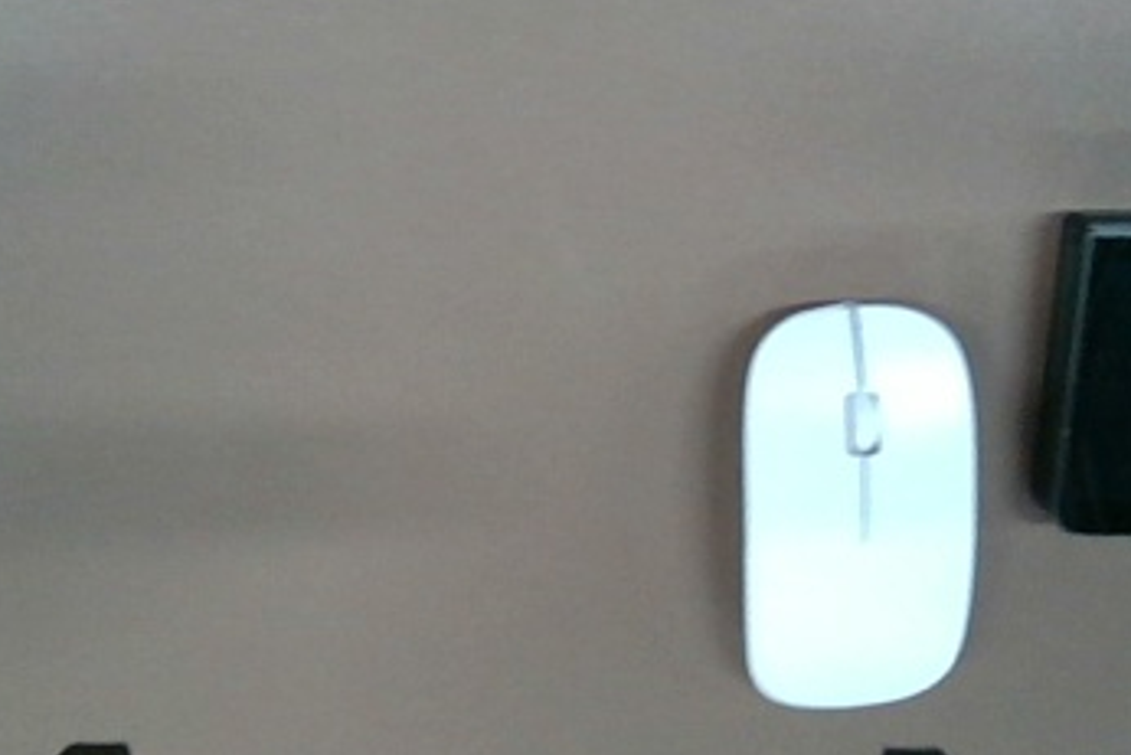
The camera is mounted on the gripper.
Does the mouse fall inside the left half of the frame?
No.

If this photo were flipped top-to-bottom, on which side of centre would the mouse be: right or left?
Right.

